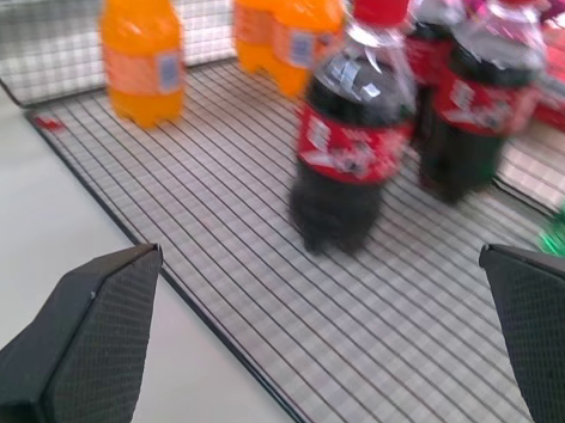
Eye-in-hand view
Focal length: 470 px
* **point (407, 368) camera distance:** 10.3 inches.
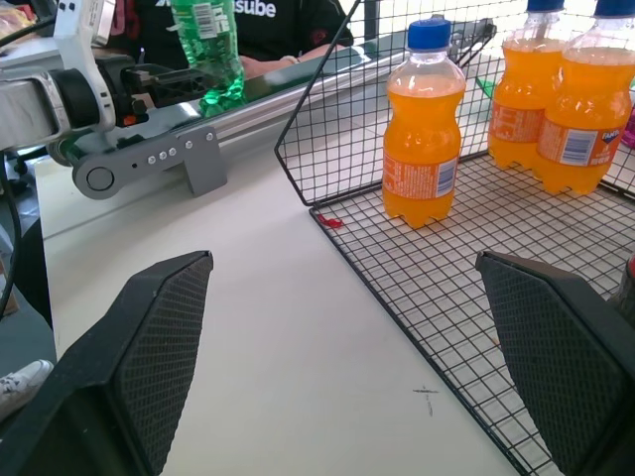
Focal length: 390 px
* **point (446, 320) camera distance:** 10.5 inches.
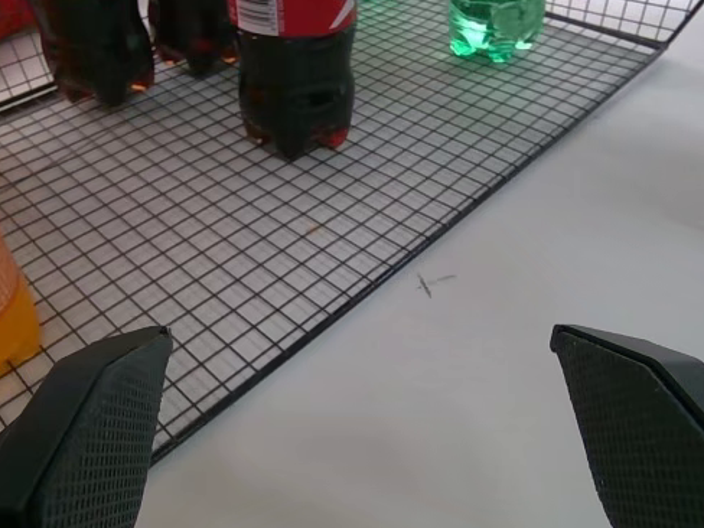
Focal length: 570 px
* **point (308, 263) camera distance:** 9.6 inches.
